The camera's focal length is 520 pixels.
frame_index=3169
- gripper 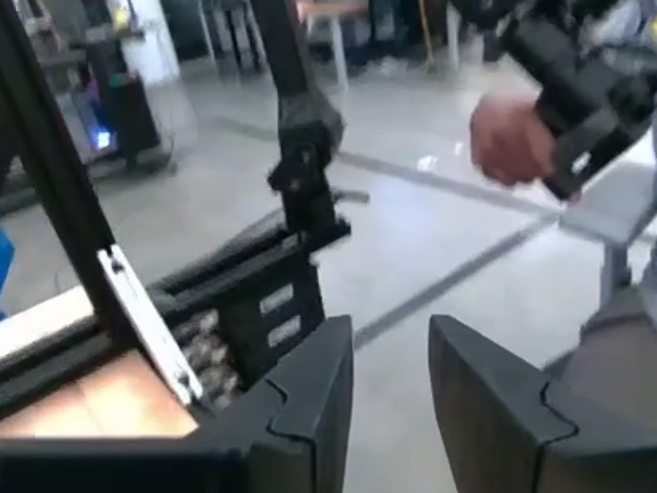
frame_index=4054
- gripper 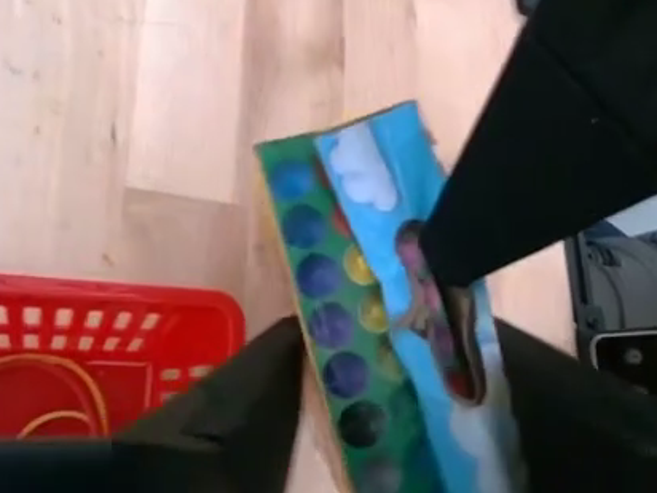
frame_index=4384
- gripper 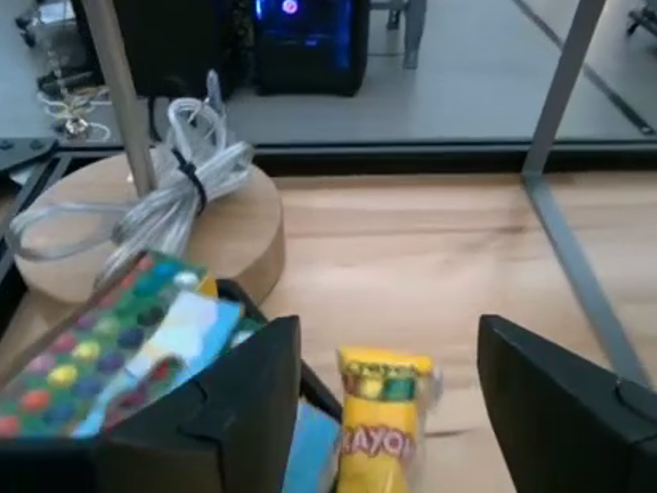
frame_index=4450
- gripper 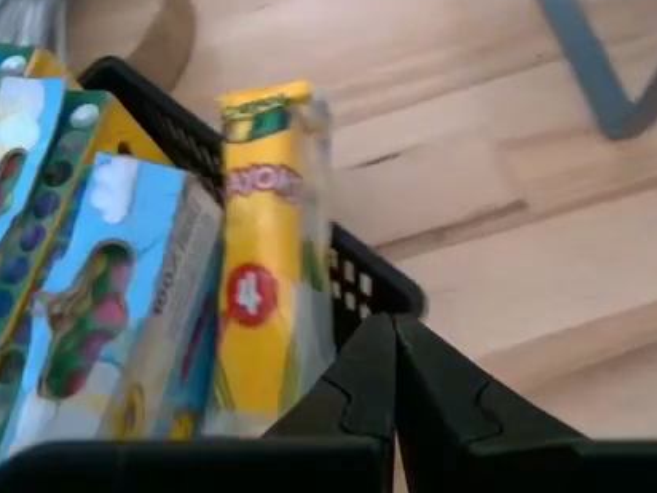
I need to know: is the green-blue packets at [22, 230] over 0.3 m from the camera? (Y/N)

N

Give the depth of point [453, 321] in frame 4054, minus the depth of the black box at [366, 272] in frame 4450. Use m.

-0.06 m

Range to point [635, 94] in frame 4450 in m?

Approximately 0.22 m

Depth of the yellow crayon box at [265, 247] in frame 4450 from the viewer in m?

Approximately 0.12 m

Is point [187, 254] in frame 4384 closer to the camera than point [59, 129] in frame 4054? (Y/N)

N

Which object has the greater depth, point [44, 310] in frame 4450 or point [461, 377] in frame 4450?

Point [44, 310] in frame 4450

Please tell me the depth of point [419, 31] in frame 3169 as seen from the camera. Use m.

Approximately 5.11 m

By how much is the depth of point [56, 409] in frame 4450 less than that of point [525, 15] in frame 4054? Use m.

0.24 m

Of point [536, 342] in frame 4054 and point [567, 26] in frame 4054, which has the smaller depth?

Point [567, 26] in frame 4054

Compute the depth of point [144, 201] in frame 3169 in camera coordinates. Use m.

Approximately 3.16 m

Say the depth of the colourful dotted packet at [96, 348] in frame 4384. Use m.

Approximately 0.13 m

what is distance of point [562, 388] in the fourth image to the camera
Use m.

Approximately 0.18 m

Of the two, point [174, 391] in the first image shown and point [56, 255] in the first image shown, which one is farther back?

Point [56, 255] in the first image shown

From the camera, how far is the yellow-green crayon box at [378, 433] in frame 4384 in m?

Approximately 0.13 m

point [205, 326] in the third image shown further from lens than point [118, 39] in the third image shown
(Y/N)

N

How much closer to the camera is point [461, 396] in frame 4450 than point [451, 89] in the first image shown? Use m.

4.33 m

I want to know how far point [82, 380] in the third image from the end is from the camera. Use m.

Approximately 0.16 m

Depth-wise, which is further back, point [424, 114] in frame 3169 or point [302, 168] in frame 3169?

Point [424, 114] in frame 3169

